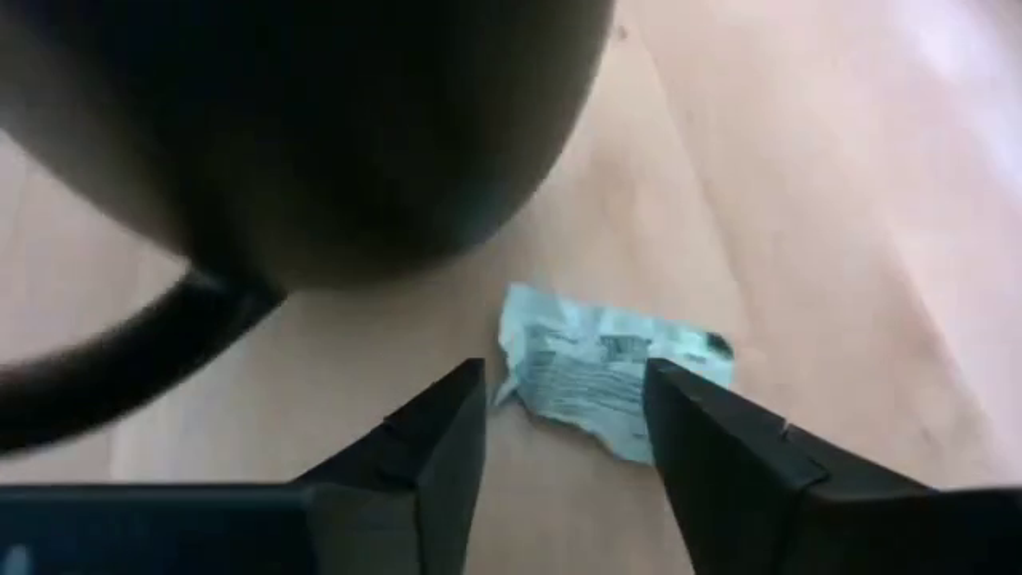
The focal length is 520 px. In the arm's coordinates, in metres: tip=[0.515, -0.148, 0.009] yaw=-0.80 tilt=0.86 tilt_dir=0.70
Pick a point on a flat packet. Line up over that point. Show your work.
Flat packet: pixel (615, 371)
Spot straight below the gripper: (561, 381)
Offset right in the image ≈ 0.013 m
Offset up in the image ≈ 0.003 m
Image right, in the arm's axes = (cos(yaw), sin(yaw)) = (cos(-0.80), sin(-0.80)) = (0.697, -0.717)
Image up, in the arm's axes = (-sin(yaw), cos(yaw)) = (0.717, 0.697)
Move = offset right × image right + offset up × image up = 0.013 × (0.697, -0.717) + 0.003 × (0.717, 0.697) = (0.011, -0.007) m
New position = tip + move = (0.515, -0.148) + (0.011, -0.007) = (0.526, -0.155) m
Distance to move = √(0.011² + (-0.007)²) = 0.013 m
Lined up to begin with (within 0.02 m)? 0.013 < 0.02, so yes
